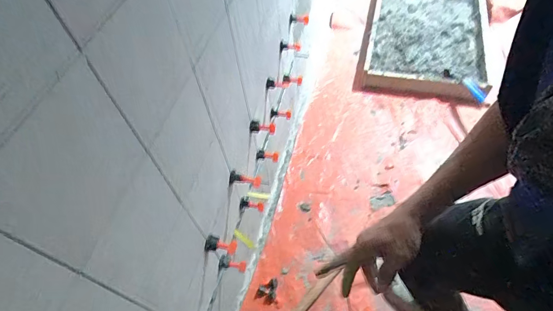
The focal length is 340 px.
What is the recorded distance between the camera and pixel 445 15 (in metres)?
1.824

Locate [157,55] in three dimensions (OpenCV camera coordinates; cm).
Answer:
(-16.1, -13.6, 45.7)

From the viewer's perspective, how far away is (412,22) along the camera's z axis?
1.807 m

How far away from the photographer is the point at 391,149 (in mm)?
1401

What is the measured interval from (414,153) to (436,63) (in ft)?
1.683

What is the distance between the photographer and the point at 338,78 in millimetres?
1685

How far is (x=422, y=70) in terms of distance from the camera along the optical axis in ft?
5.128

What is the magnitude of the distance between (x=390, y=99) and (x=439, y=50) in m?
0.362

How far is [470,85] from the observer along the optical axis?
1514 millimetres

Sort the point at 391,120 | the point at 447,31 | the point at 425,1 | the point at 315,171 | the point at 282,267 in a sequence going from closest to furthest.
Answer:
the point at 282,267 → the point at 315,171 → the point at 391,120 → the point at 447,31 → the point at 425,1

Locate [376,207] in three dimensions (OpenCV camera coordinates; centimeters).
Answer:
(36.3, 19.0, 124.0)

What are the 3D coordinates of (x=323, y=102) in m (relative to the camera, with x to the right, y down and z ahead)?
(0.219, -0.247, 1.590)

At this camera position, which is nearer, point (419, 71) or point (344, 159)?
point (344, 159)

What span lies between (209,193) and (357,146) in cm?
90.8

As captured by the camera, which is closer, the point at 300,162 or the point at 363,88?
the point at 300,162

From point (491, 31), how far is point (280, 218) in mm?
1464

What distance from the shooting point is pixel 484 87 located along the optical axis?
1.495m

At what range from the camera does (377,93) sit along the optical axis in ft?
5.142

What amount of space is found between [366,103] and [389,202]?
0.520 m

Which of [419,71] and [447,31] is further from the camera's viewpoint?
[447,31]

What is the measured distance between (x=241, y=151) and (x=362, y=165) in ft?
1.961

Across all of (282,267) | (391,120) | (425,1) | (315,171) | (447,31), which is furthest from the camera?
(425,1)

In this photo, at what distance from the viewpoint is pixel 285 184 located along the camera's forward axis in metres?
1.330
